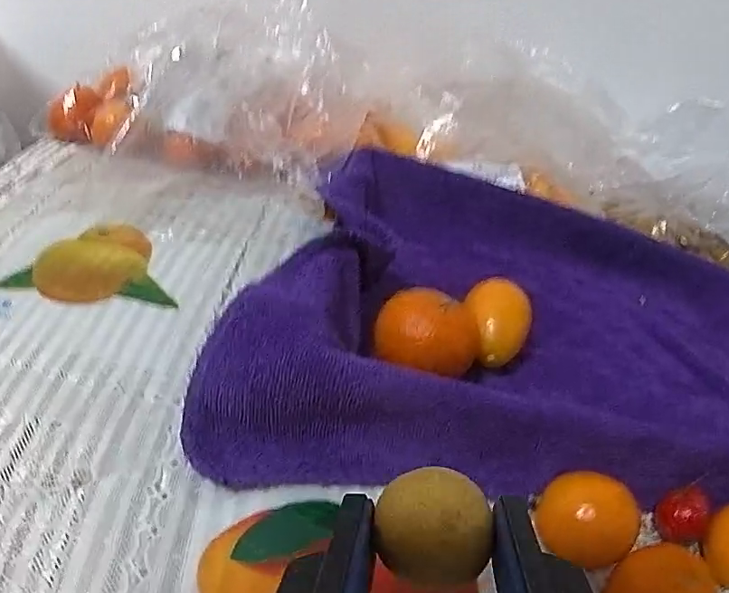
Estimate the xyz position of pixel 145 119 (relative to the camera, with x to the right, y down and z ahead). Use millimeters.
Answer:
(-140, -115, 322)

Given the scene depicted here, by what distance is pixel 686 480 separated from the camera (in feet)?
0.576

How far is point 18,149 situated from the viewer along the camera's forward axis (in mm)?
427

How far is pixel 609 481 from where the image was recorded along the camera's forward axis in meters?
0.160

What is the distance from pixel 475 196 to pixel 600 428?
19.8 centimetres

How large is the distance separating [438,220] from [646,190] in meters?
0.190

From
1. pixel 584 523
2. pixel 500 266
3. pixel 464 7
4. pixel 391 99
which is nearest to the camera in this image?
pixel 584 523

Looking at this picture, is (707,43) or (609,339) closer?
(609,339)

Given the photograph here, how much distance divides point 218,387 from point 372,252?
91mm

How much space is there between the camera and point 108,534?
13.7 centimetres

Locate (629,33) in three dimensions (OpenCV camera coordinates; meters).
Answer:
(0.218, -0.236, 0.404)

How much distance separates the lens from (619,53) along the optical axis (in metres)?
0.413

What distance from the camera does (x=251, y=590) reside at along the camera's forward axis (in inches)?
5.27

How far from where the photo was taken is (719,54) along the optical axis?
0.400 meters

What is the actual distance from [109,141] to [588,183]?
343 mm

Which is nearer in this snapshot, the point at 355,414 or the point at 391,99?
the point at 355,414

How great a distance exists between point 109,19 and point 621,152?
1.479ft

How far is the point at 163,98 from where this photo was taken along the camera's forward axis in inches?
12.62

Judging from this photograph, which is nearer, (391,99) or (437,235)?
(437,235)

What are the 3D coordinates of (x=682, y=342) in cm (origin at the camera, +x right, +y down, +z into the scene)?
(19.2, 2.4, 29.7)

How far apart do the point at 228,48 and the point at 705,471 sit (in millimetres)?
355

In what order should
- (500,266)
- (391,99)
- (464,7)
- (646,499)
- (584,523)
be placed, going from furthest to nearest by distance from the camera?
(464,7), (391,99), (500,266), (646,499), (584,523)

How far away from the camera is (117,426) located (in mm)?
169
